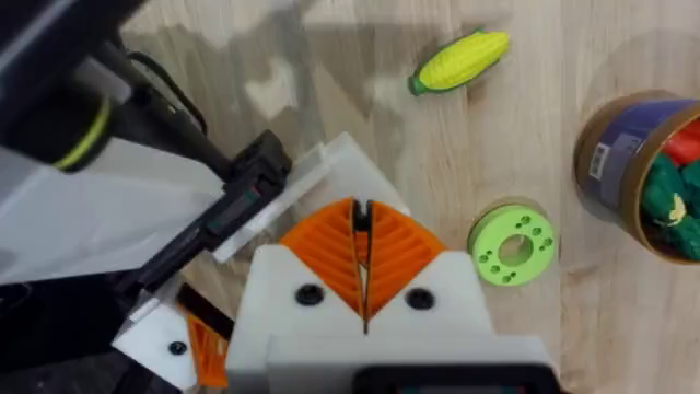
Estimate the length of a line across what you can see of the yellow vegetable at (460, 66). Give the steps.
Real size ≈ 3.6 cm
Opposite edges: (449, 44), (468, 82)
Size in pixels = √((468 - 449)² + (82 - 44)²) = 42 px
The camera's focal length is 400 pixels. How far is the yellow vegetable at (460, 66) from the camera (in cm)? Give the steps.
Depth = focal length × real size / size in pixels = 400 × 3.6 / 42 = 34.3 cm
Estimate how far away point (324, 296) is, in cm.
13.7
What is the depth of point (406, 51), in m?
0.36
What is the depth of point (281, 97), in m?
0.36
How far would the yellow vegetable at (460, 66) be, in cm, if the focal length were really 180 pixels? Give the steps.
Depth = focal length × real size / size in pixels = 180 × 3.6 / 42 = 15.4 cm
